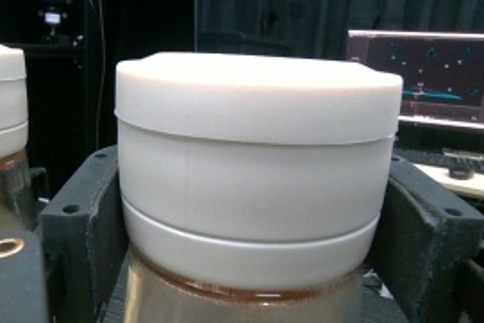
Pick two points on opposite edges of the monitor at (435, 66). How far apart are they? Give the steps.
Real span ≈ 42.2 cm
Opposite edges: (434, 125), (437, 32)
Span in pixels = √((437 − 434)² + (125 − 32)²) = 93 px
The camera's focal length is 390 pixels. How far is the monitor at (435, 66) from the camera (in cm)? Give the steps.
Depth = focal length × real span ÷ span in pixels = 390 × 42.2 ÷ 93 = 177.0 cm
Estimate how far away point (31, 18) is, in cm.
109.7
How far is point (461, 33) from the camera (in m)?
1.73
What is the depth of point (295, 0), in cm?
229.0
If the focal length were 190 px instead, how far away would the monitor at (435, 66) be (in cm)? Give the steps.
Depth = focal length × real span ÷ span in pixels = 190 × 42.2 ÷ 93 = 86.2 cm
